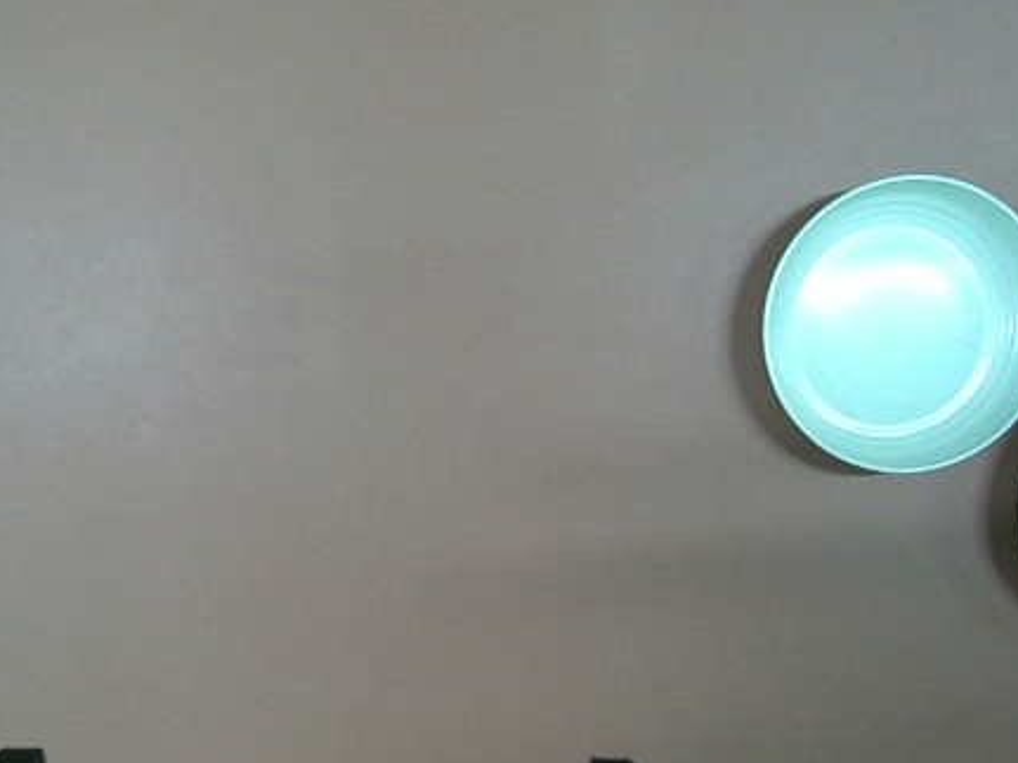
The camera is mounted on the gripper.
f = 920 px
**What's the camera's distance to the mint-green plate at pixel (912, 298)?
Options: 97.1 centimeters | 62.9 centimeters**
62.9 centimeters

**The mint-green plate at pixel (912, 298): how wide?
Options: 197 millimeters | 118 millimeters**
197 millimeters

